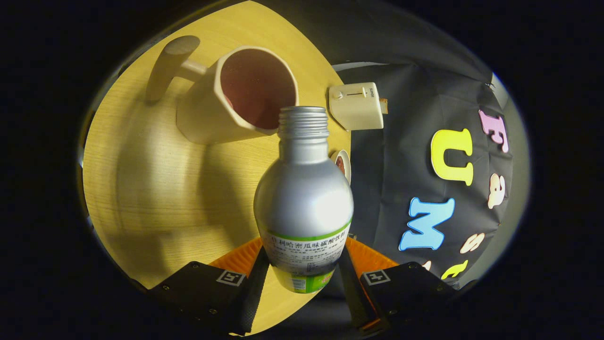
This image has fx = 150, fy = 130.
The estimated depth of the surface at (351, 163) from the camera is 73.9 cm.
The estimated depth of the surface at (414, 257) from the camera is 55.2 cm.
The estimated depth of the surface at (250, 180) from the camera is 26.1 cm.
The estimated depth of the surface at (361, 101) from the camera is 42.0 cm.
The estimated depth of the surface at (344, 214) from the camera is 8.3 cm.
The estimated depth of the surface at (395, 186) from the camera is 64.1 cm.
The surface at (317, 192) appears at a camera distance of 7.6 cm.
